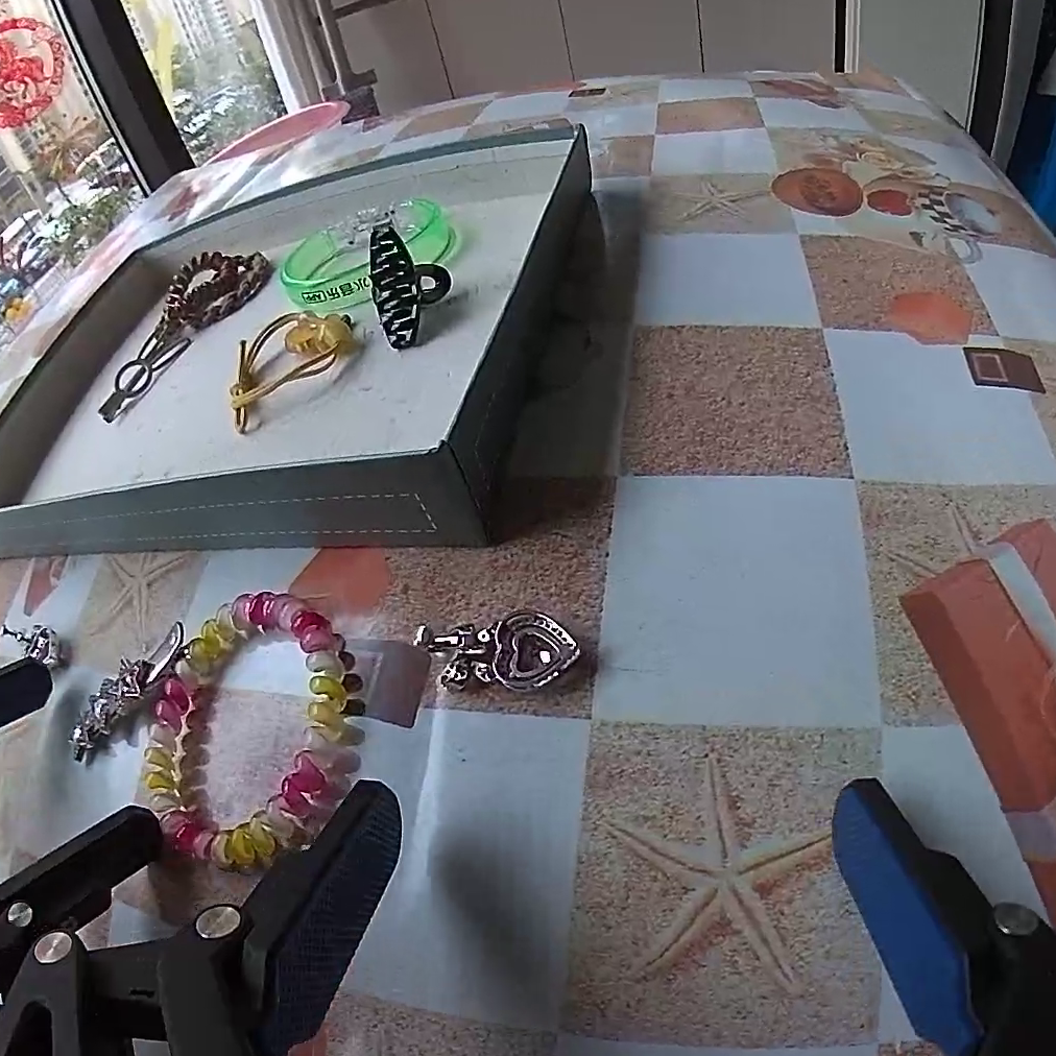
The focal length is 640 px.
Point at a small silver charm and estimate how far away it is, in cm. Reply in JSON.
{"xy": [524, 649], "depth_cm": 14.0}
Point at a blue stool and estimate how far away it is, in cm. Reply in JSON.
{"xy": [1051, 154], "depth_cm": 88.2}
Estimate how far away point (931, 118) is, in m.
0.285
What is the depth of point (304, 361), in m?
0.204
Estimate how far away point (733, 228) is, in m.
0.220
